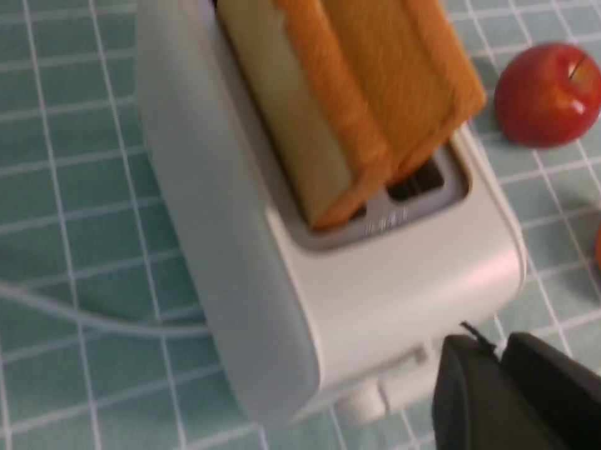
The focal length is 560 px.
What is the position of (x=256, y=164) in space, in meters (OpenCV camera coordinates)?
(-0.017, -0.024, 0.224)

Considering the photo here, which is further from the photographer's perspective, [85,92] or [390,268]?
[85,92]

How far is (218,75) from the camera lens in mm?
231

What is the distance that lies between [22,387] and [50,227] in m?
0.10

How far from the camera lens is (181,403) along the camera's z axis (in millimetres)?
347

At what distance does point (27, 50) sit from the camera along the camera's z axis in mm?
397

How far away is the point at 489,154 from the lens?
0.48 m

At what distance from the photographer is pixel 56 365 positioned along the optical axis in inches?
13.04

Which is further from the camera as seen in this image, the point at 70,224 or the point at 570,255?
the point at 570,255

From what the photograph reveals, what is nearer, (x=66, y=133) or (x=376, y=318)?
(x=376, y=318)

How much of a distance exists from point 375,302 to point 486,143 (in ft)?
0.99

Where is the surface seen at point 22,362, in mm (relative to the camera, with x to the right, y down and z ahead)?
(-164, 81, 326)

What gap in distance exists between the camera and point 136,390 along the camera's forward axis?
341 mm

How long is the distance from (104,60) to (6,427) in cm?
25.8

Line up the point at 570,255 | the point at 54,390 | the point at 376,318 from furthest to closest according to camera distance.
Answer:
the point at 570,255
the point at 54,390
the point at 376,318

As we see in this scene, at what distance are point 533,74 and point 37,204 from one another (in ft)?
1.22

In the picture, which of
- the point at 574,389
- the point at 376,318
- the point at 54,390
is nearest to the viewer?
the point at 574,389

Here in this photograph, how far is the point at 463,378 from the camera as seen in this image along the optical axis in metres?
0.10

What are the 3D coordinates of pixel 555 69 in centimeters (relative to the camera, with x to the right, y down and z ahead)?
(19.2, -11.8, 44.0)

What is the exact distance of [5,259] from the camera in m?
0.34

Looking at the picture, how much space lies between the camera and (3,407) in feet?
1.03

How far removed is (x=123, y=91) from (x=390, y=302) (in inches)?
10.85

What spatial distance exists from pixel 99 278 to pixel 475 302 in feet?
0.76
